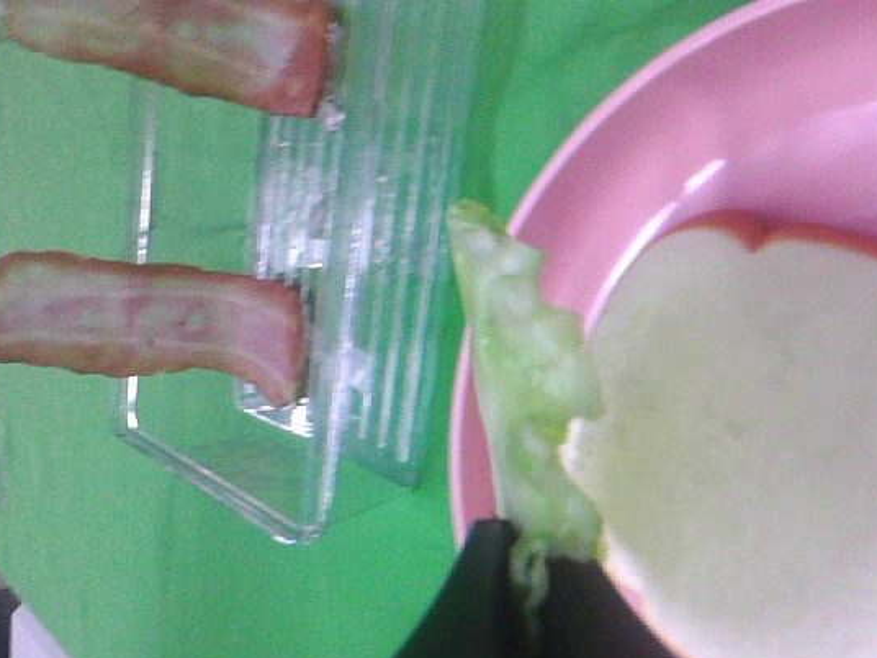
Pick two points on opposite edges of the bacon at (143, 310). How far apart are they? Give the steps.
Physical size ≈ 4.3 cm
Edge pixels: (133, 376), (151, 264)
Size in pixels = √((151 - 133)² + (376 - 264)²) = 113 px
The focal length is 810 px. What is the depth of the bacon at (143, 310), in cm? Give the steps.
Distance from the camera = focal length × physical size / size in pixels = 810 × 4.3 / 113 = 30.8 cm
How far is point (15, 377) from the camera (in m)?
0.543
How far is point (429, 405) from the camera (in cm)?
28.0
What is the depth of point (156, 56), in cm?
29.6
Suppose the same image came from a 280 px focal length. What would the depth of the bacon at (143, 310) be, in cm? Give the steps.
Distance from the camera = focal length × physical size / size in pixels = 280 × 4.3 / 113 = 10.7 cm
